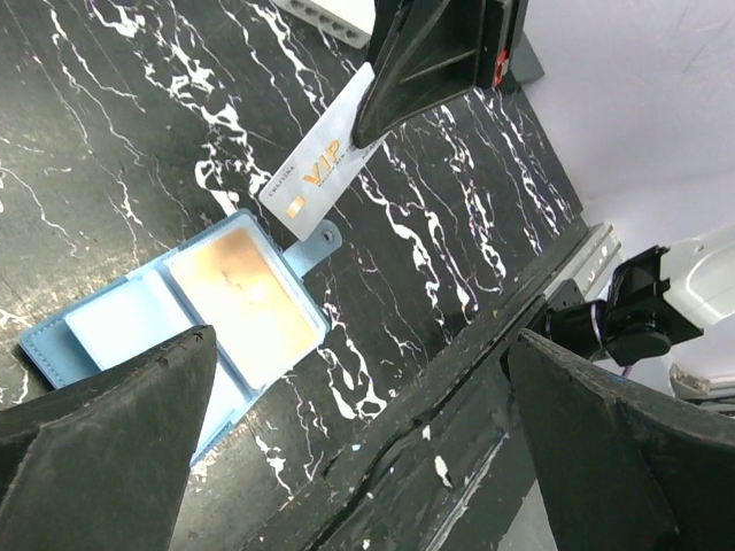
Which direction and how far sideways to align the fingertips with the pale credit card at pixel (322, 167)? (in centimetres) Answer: 2.1 to the left
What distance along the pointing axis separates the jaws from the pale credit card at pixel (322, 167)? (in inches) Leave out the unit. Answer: 4.8
